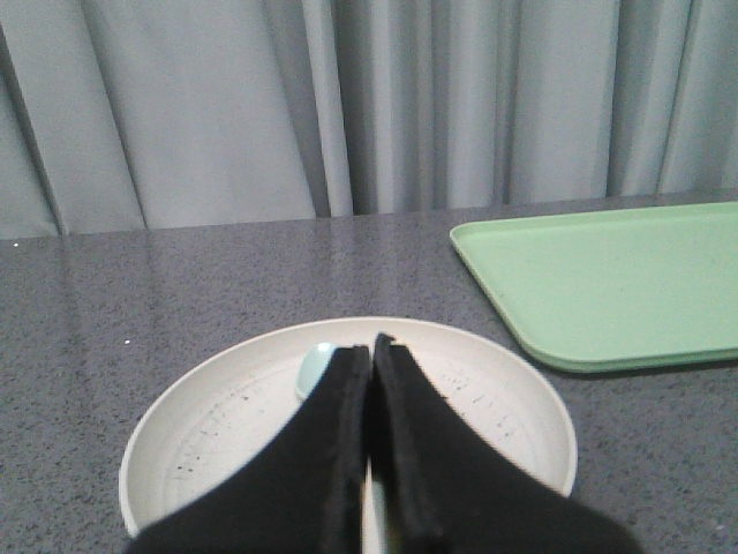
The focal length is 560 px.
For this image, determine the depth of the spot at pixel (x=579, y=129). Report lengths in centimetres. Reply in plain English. The spot at pixel (x=579, y=129) has a depth from the camera of 65.6 cm.
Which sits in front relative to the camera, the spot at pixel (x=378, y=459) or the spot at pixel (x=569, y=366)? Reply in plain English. In the depth comparison of the spot at pixel (x=378, y=459) and the spot at pixel (x=569, y=366), the closer one is the spot at pixel (x=378, y=459).
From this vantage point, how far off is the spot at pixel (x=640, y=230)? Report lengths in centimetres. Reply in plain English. Along the camera's viewing axis, the spot at pixel (x=640, y=230) is 54.9 cm out.
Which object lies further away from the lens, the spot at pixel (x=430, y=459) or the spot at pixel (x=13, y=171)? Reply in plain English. Comparing the spot at pixel (x=430, y=459) with the spot at pixel (x=13, y=171), the object at greater depth is the spot at pixel (x=13, y=171).
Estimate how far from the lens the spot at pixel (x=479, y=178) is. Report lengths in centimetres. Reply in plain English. The spot at pixel (x=479, y=178) has a depth from the camera of 66.3 cm.
